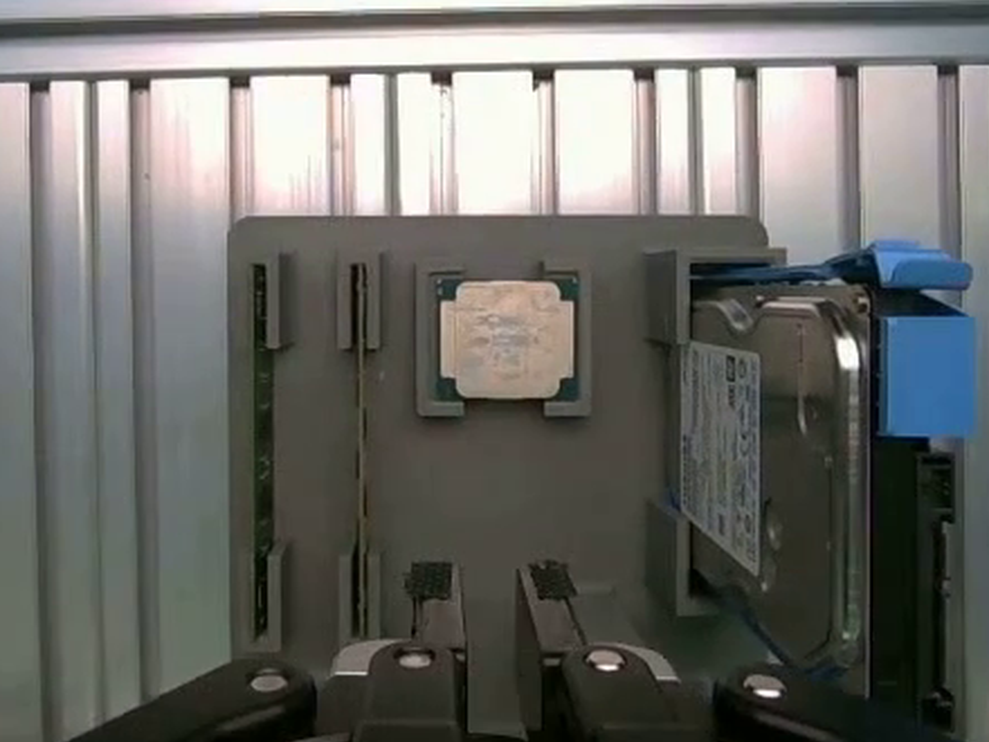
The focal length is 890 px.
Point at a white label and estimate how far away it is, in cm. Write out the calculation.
Pixel: (718, 376)
Opposite edges: (721, 347), (721, 547)
Size in the image = 547 - 347 = 200 px
Physical size ≈ 6.1 cm
Distance = focal length · physical size / size in the image = 890 · 6.1 / 200 = 27.1 cm
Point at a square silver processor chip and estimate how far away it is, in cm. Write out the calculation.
Pixel: (509, 331)
Opposite edges: (441, 340), (574, 340)
Size in the image = 574 - 441 = 133 px
Physical size ≈ 4.8 cm
Distance = focal length · physical size / size in the image = 890 · 4.8 / 133 = 32.1 cm
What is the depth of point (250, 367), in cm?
34.1
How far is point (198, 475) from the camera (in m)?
0.345
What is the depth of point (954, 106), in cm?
34.5
